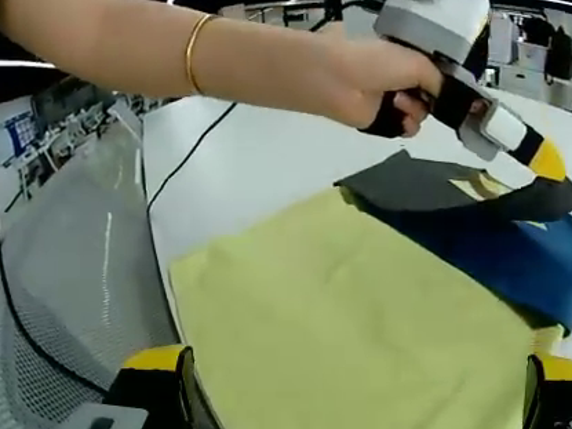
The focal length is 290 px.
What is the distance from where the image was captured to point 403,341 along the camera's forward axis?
7.70 inches

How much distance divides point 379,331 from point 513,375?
11.3 cm

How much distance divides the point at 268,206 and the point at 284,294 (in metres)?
0.159

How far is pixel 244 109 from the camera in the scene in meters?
0.930

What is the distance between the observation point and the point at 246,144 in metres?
0.633

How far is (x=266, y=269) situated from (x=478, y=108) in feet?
0.785

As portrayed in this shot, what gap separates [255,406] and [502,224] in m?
0.310

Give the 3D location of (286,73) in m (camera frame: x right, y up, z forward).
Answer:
(-0.004, 0.085, 0.164)

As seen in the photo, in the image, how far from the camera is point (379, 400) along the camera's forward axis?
163 mm

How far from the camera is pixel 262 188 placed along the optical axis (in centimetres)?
44.2

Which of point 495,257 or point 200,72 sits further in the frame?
point 495,257

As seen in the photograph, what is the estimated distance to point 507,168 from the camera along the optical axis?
0.365 metres

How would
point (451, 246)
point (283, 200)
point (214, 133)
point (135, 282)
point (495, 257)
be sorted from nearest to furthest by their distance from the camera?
point (495, 257)
point (451, 246)
point (135, 282)
point (283, 200)
point (214, 133)

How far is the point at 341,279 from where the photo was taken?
262 mm

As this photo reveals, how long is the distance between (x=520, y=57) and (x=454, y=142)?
7.046ft

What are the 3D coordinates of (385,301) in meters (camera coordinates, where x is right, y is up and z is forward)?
(0.082, -0.075, 0.230)

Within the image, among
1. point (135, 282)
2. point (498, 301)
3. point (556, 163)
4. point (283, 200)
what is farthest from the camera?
point (283, 200)

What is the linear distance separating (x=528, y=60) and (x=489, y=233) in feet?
7.772

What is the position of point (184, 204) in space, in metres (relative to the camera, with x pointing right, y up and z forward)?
(-0.167, 0.015, 0.455)

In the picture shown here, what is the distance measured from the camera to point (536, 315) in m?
0.168

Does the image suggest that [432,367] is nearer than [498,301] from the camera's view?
Yes

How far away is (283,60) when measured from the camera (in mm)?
161

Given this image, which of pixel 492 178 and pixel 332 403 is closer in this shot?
pixel 332 403
